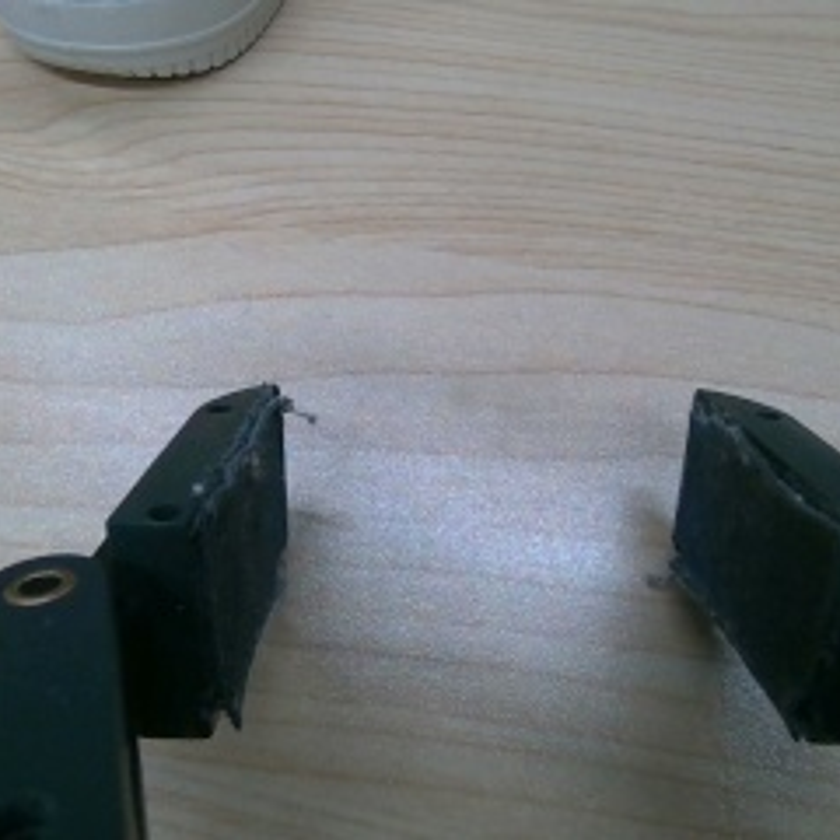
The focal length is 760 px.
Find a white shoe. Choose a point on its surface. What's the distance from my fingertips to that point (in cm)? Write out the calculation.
Where the fingertips would meet: at (482, 463), depth ≈ 11.2 cm
White shoe: at (96, 36), depth ≈ 14.7 cm
Ahead = object depth - fingertip depth = 14.7 - 11.2 = 3.5 cm
Right of the fingertips ≈ -7.2 cm
Down from the fingertips ≈ -8.1 cm
Distance = sqrt(ahead^2 + right^2 + down^2) = sqrt(3.5^2 + (-7.2)^2 + (-8.1)^2) = 11.4 cm
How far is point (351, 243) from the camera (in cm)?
13.5
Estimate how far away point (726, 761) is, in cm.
9.5
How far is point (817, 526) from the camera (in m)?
0.07
